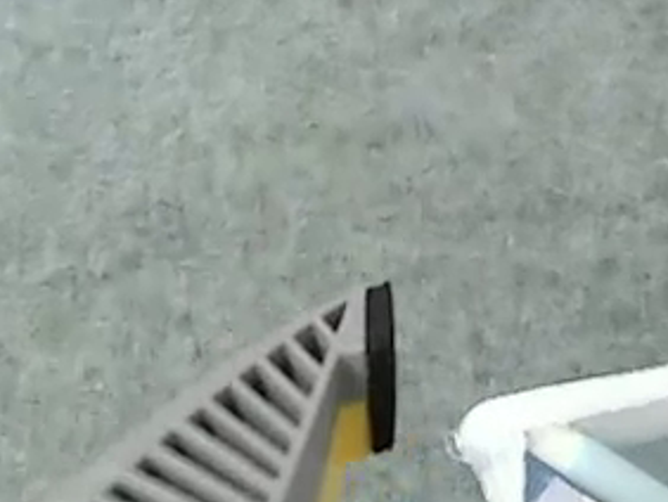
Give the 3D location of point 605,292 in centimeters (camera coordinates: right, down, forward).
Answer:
(7.9, 1.2, 30.8)

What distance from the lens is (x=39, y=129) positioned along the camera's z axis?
0.355 meters

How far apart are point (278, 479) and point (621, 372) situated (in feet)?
0.690

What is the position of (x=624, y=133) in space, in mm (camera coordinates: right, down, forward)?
(92, -37, 333)

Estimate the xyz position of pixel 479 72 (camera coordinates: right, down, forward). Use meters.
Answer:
(0.048, -0.059, 0.349)

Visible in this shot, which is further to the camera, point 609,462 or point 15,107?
point 15,107

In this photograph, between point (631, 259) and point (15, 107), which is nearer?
point (631, 259)

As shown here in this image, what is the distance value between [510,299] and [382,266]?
0.128ft

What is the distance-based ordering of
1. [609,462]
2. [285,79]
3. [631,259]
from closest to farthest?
[609,462]
[631,259]
[285,79]

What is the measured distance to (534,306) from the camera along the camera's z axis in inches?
12.13

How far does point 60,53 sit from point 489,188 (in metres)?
0.154

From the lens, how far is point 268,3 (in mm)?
372

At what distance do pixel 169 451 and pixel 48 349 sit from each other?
8.66 inches

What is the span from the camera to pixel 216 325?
0.315 metres

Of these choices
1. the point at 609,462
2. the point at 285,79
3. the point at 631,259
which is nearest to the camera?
the point at 609,462

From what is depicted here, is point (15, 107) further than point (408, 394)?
Yes

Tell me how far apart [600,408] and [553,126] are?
0.094 meters

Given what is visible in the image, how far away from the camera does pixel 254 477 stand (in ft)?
0.342

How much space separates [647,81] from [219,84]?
142 mm

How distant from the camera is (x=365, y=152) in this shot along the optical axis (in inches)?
13.33

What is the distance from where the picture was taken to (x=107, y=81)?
0.362 metres

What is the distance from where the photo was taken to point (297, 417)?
0.114m

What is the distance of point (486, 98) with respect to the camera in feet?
1.129
